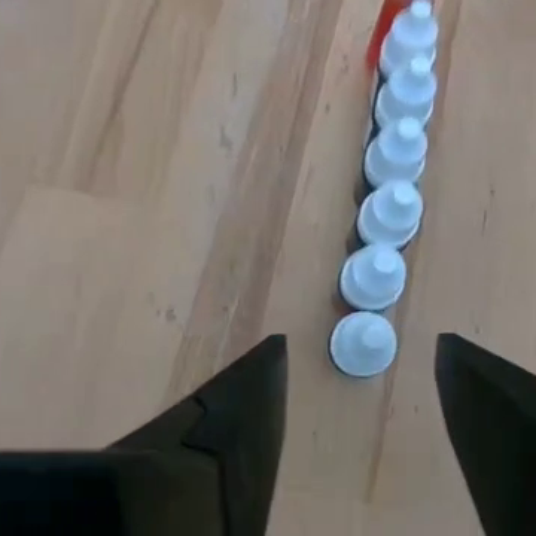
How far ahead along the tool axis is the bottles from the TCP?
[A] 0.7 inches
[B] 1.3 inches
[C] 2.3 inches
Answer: B
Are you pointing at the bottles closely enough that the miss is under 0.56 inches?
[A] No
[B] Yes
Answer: A
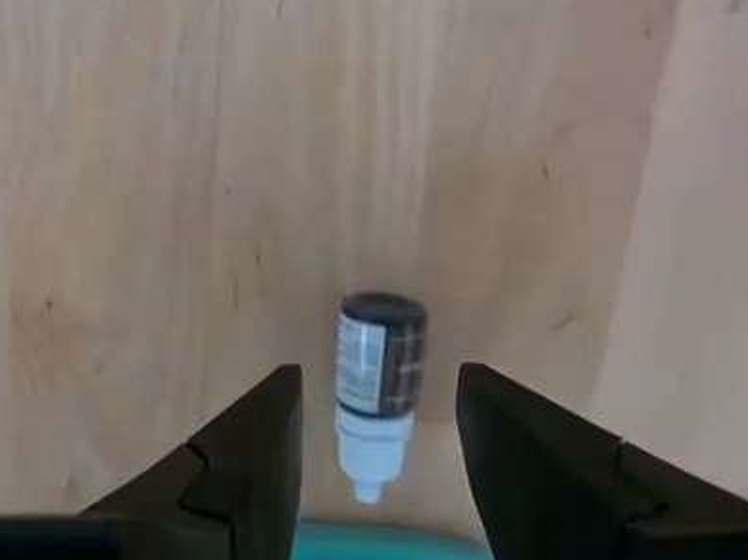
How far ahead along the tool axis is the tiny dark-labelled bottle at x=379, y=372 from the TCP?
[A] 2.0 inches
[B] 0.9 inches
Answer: B
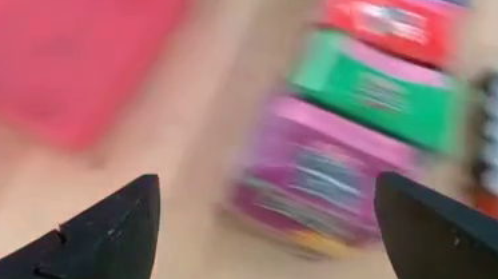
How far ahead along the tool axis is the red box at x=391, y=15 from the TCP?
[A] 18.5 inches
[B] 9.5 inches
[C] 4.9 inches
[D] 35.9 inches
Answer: C
